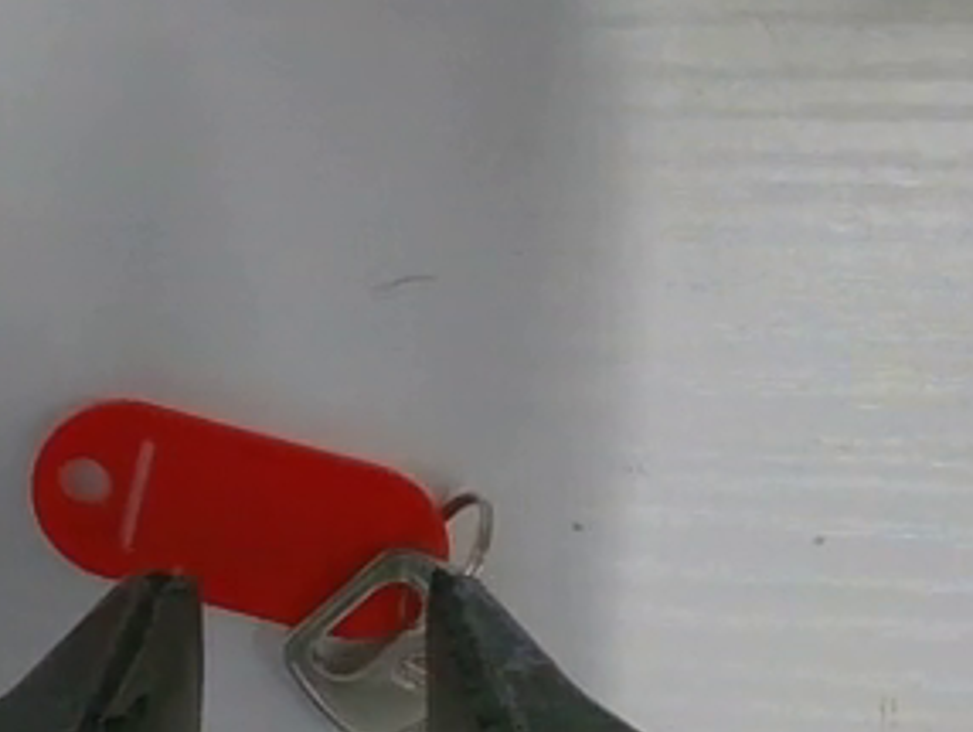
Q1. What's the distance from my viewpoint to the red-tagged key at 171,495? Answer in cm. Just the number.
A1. 17

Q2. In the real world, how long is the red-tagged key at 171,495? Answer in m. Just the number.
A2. 0.04

